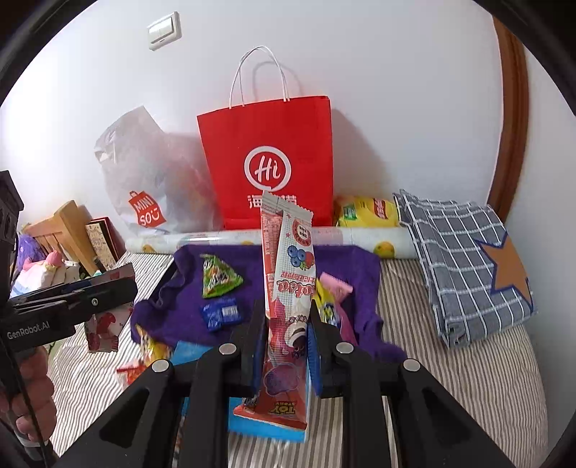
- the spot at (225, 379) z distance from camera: 6.3 cm
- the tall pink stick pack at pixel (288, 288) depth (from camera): 9.8 cm
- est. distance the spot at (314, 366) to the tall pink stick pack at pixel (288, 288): 3.7 cm
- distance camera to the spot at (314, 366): 7.5 cm
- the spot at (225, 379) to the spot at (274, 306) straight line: 4.0 cm
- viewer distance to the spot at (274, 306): 9.5 cm
